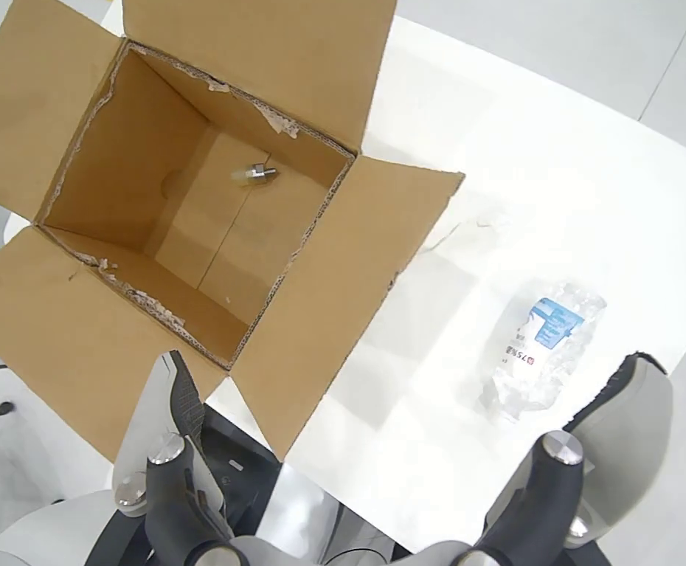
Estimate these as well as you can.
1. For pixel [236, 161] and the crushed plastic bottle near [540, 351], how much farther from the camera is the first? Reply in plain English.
About 6.6in further away.
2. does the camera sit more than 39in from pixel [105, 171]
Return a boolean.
False
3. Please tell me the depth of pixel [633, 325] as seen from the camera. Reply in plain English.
Its depth is about 15.2in.
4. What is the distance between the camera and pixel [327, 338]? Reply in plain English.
The camera is 10.0in from pixel [327, 338].
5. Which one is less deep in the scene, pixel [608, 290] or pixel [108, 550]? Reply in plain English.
Pretty sure it's pixel [108, 550].
